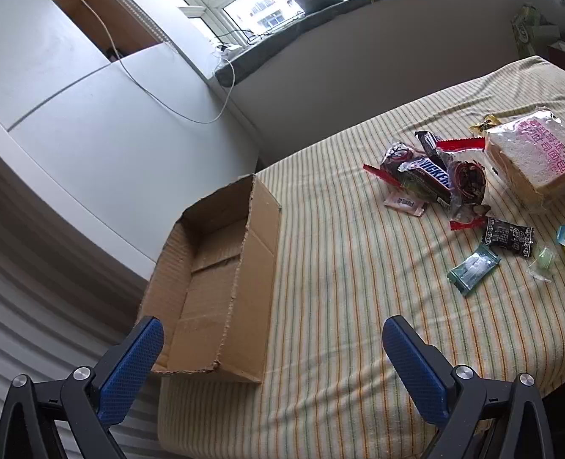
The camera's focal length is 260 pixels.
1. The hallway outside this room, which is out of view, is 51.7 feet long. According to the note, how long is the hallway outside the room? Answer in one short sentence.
The hallway is 51.7 feet long.
2. Is the green packet at [473, 269] set back farther from the camera than the spot at [152, 76]? Answer yes or no.
No
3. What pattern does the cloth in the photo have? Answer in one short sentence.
The cloth has a pattern of thin stripes.
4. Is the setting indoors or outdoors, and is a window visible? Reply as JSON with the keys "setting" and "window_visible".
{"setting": "indoors", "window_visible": true}
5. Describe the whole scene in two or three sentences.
An open, empty cardboard box sits on a cloth-covered surface, with an assortment of wrapped snacks and candies scattered on the other side. White panels and a window are visible in the background. Blue-padded gripper fingers reach in from the bottom of the view.
6. How far is the point at [321, 299] from me, looking through this camera, in cm?
23.8 cm
7. Pick the nearer of the chocolate bar at [427, 174] and the open cardboard box at [215, 278].
The chocolate bar
